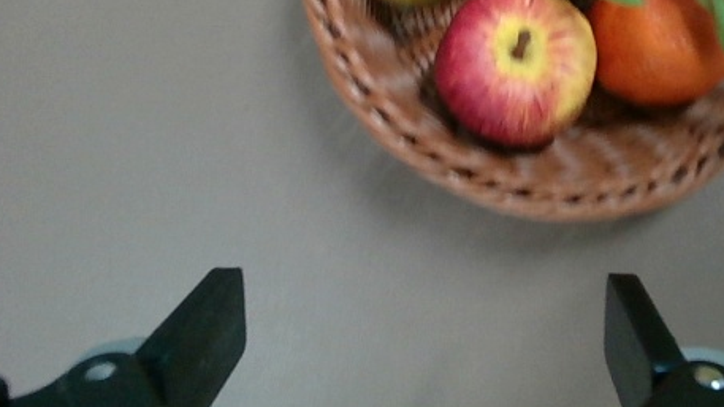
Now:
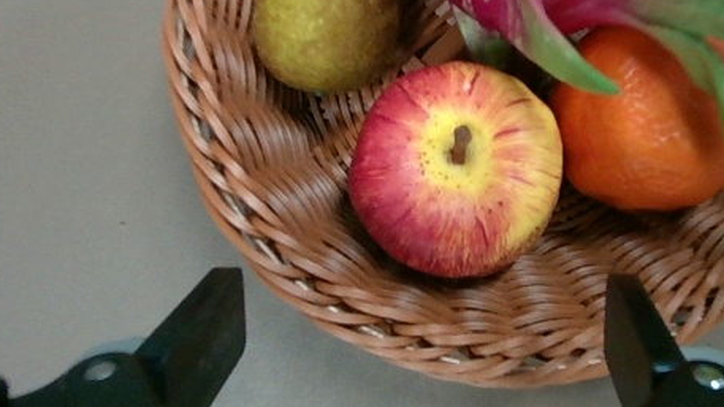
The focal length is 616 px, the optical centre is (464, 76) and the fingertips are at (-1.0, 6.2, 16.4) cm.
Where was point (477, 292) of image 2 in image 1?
[526, 157]
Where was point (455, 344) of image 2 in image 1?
[513, 187]
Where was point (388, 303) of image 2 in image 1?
[466, 157]
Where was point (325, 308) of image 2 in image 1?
[420, 158]
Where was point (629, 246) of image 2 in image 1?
[642, 131]
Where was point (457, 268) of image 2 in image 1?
[518, 133]
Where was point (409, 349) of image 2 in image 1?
[479, 190]
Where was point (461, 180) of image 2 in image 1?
[523, 69]
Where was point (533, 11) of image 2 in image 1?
out of view
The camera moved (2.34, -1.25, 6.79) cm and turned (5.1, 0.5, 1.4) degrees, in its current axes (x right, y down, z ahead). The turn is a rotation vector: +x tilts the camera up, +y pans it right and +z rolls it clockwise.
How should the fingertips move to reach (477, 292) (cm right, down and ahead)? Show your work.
Same point in image 1: (526, 157)
Lens distortion: small
Without the rotation = (526, 157) rotated by (-5.1, -0.5, -1.4) degrees = (524, 212)
Shift in y = 212 - 292 = -80 px
Pixels from centre = 212 - 76 = 136 px
Depth = (focal length * move down - pixels from centre * move ahead) / shift = (616 * (-1.25) - 136 * 6.79) / (-80) = (-770 - 923.44) / (-80) = -1693.44 / (-80) = 21.2 cm
Right of the camera = (x - centre x) * depth / focal length = (477 - 464) * 21.2 / 616 = 0.4 cm
Down from the camera = (y - centre y) * depth / focal length = (292 - 76) * 21.2 / 616 = 7.4 cm
From the fingertips = (right, down, depth) - fingertips = (0.4, 7.4, 21.2) - (-1.0, 6.2, 16.4) = (1.4, 1.2, 4.8) cm
If I closed now, would that point be between the fingertips? no
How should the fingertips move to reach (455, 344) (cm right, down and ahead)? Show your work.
Same point in image 1: (513, 187)
Lens distortion: small
Without the rotation = (513, 187) rotated by (-5.1, -0.5, -1.4) degrees = (512, 243)
Shift in y = 243 - 344 = -101 px
Pixels from centre = 243 - 76 = 167 px
Depth = (focal length * move down - pixels from centre * move ahead) / shift = (616 * (-1.25) - 167 * 6.79) / (-101) = (-770 - 1133.93) / (-101) = -1903.93 / (-101) = 18.9 cm
Right of the camera = (x - centre x) * depth / focal length = (455 - 464) * 18.9 / 616 = -0.3 cm
Down from the camera = (y - centre y) * depth / focal length = (344 - 76) * 18.9 / 616 = 8.2 cm
From the fingertips = (right, down, depth) - fingertips = (-0.3, 8.2, 18.9) - (-1.0, 6.2, 16.4) = (0.7, 2.0, 2.5) cm
If I closed now, would that point be between the fingertips? no
